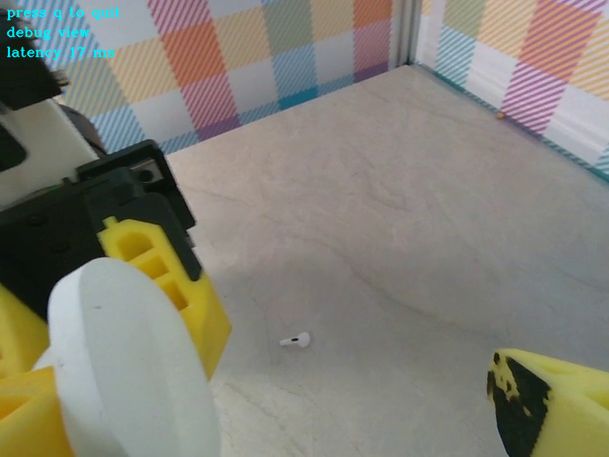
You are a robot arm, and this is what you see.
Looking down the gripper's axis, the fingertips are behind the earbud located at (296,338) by 24 centimeters.
